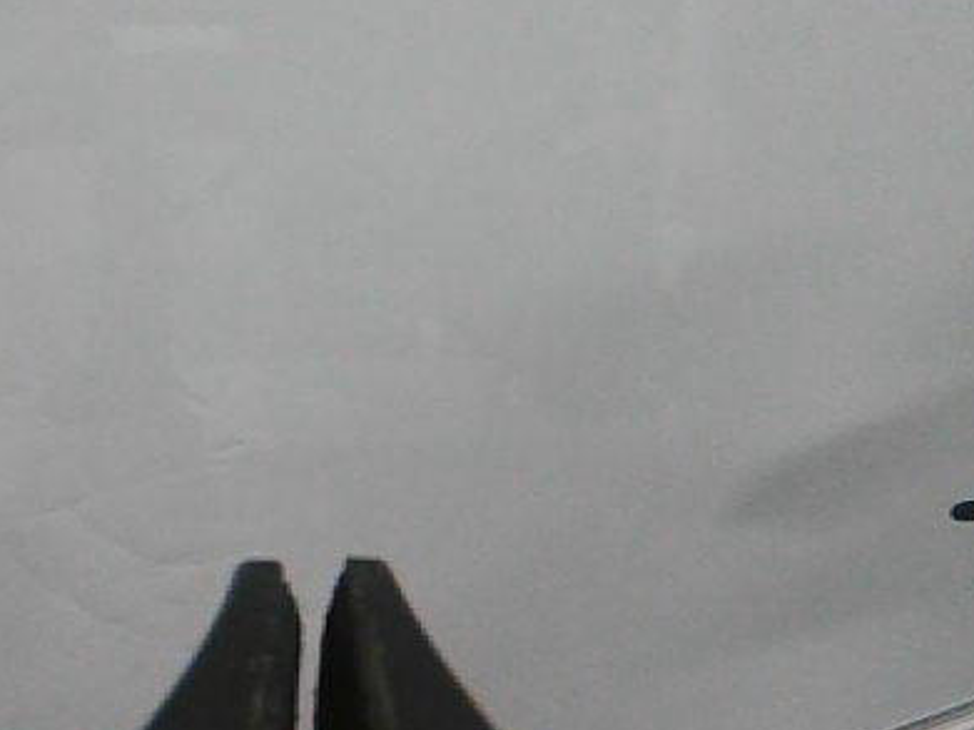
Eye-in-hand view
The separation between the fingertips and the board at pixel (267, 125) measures 12.2 centimeters.
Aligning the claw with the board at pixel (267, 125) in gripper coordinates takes 0.6 centimeters to the left and 2.4 centimeters up.
